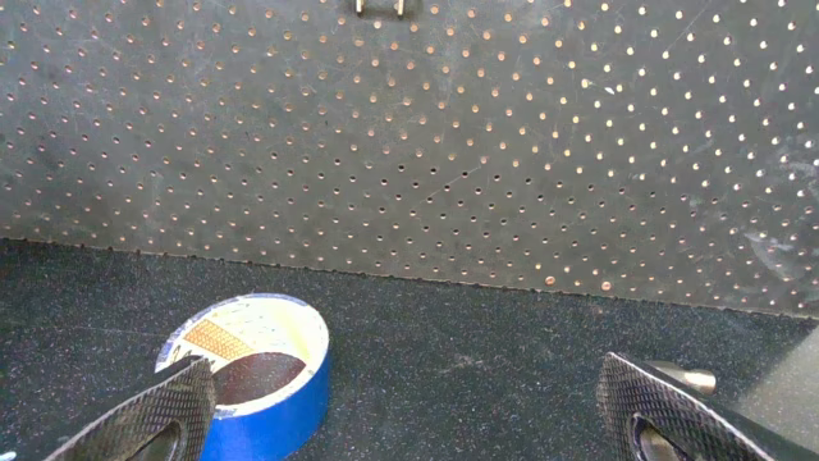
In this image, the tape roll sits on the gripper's left.
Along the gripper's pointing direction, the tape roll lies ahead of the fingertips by 0.140 m.
